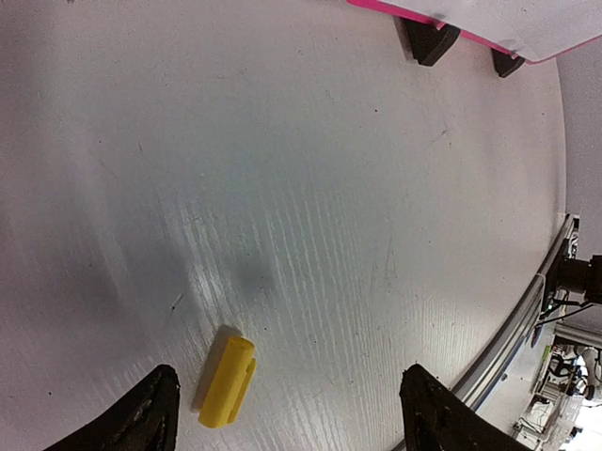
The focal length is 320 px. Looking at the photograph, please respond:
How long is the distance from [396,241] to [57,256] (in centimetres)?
16.5

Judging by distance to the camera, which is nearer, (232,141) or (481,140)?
(232,141)

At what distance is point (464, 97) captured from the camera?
20.8cm

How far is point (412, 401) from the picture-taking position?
7.9 cm

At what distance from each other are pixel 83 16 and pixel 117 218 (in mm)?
74

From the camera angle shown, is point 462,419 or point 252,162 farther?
point 252,162

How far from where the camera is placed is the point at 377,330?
179 mm

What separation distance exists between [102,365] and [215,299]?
0.053m

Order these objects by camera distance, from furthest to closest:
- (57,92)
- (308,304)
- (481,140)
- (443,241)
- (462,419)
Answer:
(481,140)
(443,241)
(308,304)
(57,92)
(462,419)

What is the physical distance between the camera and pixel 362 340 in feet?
0.564

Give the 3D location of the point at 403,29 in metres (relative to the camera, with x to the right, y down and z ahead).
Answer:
(0.067, -0.116, 0.163)

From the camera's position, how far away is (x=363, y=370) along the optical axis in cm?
17.7

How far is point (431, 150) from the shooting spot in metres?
0.188

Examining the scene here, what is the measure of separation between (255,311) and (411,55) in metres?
0.169

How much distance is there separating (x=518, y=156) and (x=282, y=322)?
32.1 centimetres

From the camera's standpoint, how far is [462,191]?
216mm

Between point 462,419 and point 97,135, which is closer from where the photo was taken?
point 462,419

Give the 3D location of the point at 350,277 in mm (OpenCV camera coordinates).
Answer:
(29, 29, 159)

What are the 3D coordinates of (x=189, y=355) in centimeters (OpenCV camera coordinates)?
(-4.2, 5.5, 11.6)

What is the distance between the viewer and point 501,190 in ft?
0.873

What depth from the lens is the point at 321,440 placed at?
0.167 metres

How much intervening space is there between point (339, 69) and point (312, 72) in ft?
0.054

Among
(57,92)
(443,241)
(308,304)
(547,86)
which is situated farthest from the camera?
(547,86)
